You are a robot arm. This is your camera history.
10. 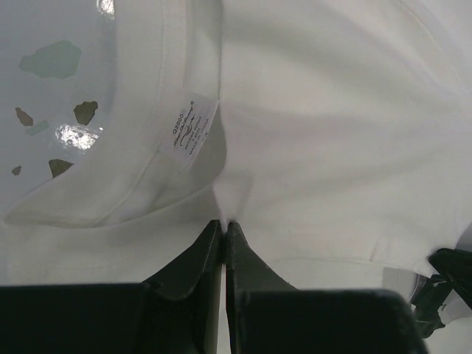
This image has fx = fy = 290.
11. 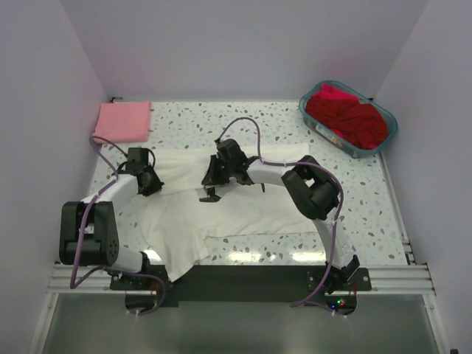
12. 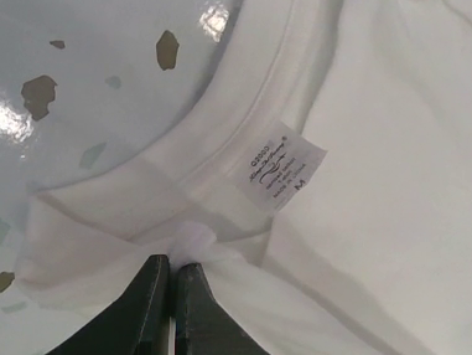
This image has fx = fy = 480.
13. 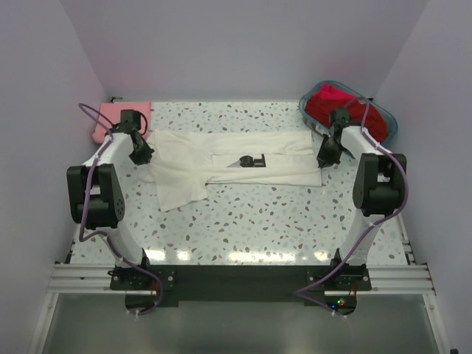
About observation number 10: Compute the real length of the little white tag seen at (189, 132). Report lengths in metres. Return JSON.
{"result_m": 0.034}
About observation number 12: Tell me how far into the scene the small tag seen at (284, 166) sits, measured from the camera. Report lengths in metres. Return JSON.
{"result_m": 0.195}
